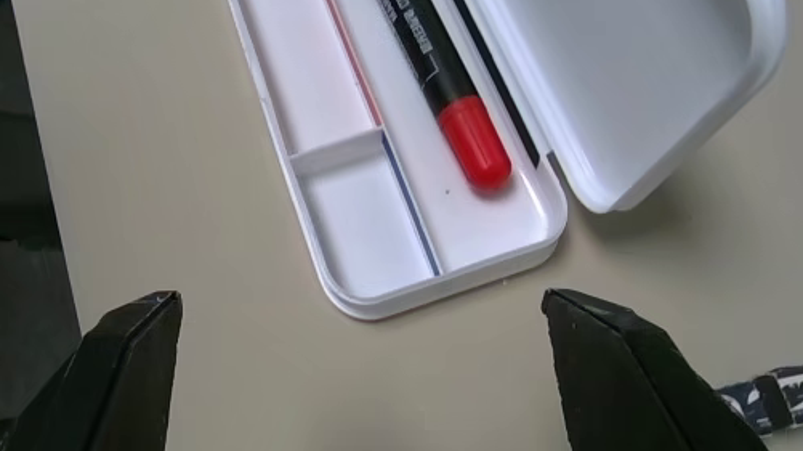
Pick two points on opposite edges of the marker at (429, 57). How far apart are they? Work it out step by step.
Real span ~ 1.7 cm
Opposite edges: (411, 66), (453, 46)
Span in the image = sqrt((453 - 411)**2 + (66 - 46)**2) = 47 px
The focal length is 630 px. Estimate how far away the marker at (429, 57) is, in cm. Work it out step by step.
Depth = focal length * real span / span in the image = 630 * 1.7 / 47 = 22.8 cm
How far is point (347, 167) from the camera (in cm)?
23.5
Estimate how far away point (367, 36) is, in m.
0.255
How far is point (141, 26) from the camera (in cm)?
27.3
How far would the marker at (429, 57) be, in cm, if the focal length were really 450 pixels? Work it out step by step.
Depth = focal length * real span / span in the image = 450 * 1.7 / 47 = 16.3 cm
